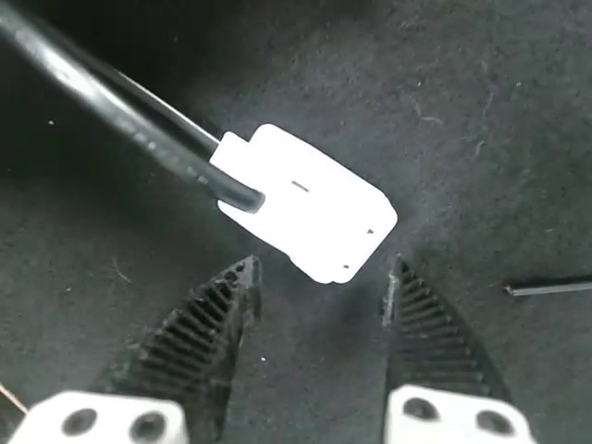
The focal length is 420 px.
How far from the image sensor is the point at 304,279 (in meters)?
0.154

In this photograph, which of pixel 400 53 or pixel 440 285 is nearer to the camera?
pixel 400 53

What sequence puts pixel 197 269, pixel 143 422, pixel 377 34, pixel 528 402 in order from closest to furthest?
pixel 143 422, pixel 377 34, pixel 197 269, pixel 528 402

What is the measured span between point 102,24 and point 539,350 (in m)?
0.191

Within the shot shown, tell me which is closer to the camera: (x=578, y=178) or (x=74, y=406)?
(x=74, y=406)

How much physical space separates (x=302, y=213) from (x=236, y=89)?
4.4 centimetres

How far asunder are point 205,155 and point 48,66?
49 mm

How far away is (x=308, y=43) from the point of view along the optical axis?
124 mm

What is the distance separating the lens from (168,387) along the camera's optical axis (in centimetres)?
8.4

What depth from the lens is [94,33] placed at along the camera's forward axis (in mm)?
124

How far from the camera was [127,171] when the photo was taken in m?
0.140

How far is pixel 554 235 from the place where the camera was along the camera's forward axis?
5.74 inches

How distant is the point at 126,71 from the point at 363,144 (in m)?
0.077

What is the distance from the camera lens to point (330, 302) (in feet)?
0.516

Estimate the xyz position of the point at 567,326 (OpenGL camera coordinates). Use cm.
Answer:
(10.5, -4.2, -16.0)

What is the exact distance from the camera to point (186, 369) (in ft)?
0.292

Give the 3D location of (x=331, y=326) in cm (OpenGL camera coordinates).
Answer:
(1.6, -4.2, -16.2)

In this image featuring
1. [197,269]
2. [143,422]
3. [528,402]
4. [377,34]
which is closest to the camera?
[143,422]

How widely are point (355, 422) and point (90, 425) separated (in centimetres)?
13.2

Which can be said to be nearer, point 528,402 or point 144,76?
point 144,76

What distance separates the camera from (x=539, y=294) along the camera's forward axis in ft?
0.509

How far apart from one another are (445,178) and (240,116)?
0.070 meters

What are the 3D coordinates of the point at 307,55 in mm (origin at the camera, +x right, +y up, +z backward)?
(5, 48, -125)
